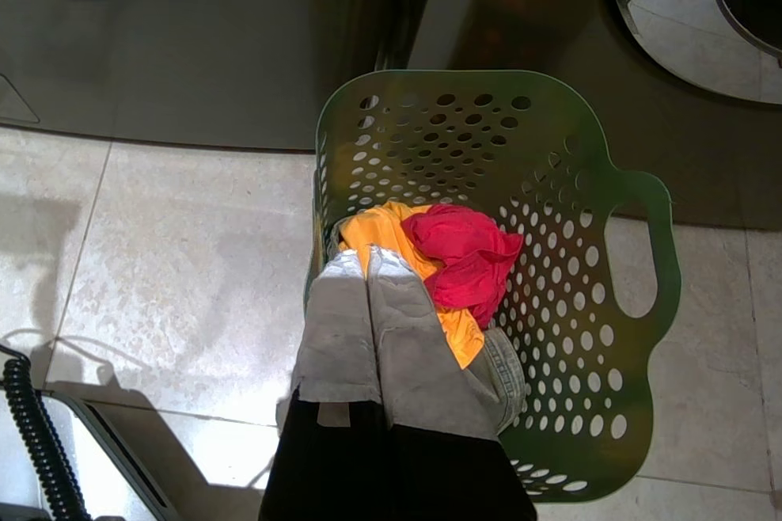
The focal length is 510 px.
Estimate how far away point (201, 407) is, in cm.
66.6
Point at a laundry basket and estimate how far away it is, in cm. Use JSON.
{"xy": [480, 139], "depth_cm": 56.8}
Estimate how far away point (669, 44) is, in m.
0.448
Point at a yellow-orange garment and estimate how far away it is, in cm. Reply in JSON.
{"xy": [371, 226], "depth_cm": 63.1}
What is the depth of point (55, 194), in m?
0.736
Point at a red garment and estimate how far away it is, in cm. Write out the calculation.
Pixel: (456, 236)
Opposite edges: (404, 230), (505, 282)
Span in the image = √((505 - 404)² + (282 - 230)²) = 114 px
Real span ≈ 13.4 cm
Distance = focal length · real span / span in the image = 510 · 13.4 / 114 = 59.9 cm
